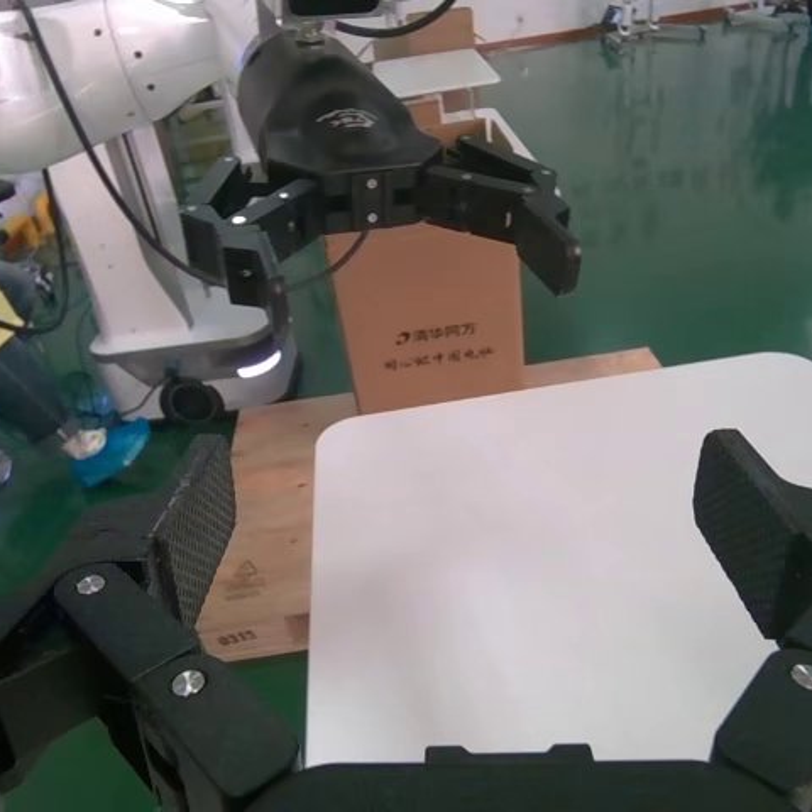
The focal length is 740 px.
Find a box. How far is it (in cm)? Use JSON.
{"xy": [427, 288], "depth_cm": 163.6}
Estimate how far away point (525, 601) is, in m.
0.616
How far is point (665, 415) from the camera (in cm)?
79.7
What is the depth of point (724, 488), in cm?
13.7
